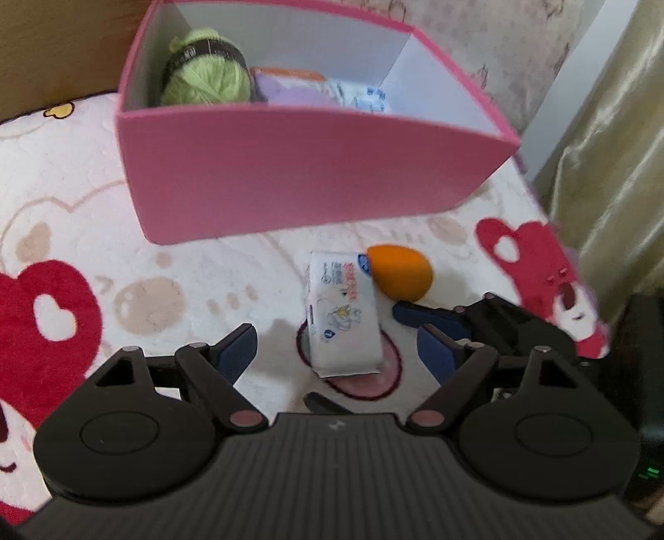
Operator: Out of point [80, 259] and point [529, 282], which is closer in?
Robot: Point [80, 259]
Operator: Which is farther away in this picture, point [291, 311] or point [445, 19]?
Robot: Point [445, 19]
Operator: Find the pink box. Give the pixel, then the depth in cm.
Robot: [307, 175], 17.5 cm
Operator: Find an orange egg and give the pixel.
Robot: [400, 272]
Operator: Point to a tissue pack, then give the depth in cm.
Robot: [342, 315], 19.3 cm
